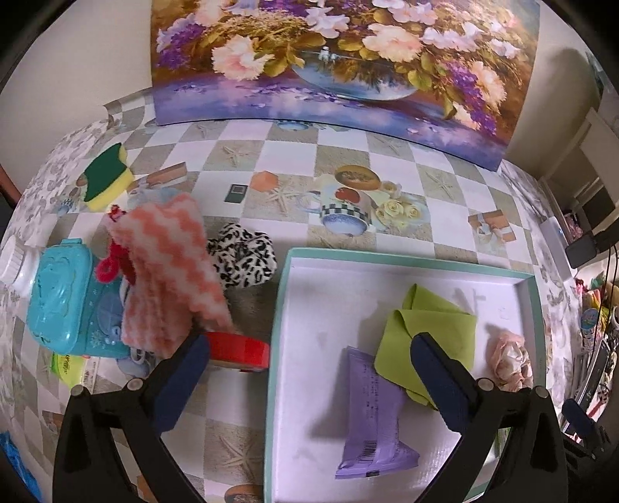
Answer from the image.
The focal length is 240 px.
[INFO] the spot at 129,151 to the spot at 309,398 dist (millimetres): 414
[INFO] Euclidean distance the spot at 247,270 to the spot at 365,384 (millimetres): 115
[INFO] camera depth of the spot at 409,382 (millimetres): 139
